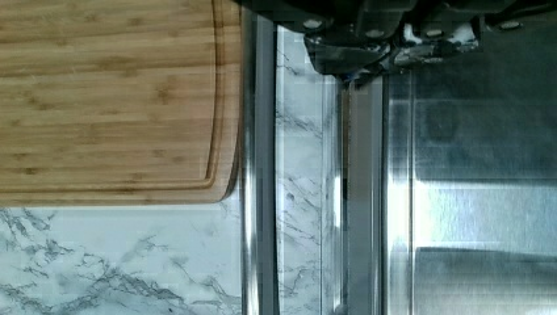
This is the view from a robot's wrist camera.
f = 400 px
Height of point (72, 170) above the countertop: 19 mm
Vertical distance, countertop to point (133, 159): 19 mm
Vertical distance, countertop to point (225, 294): 0 mm
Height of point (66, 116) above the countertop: 19 mm
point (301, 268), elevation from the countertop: 0 mm
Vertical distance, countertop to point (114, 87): 19 mm
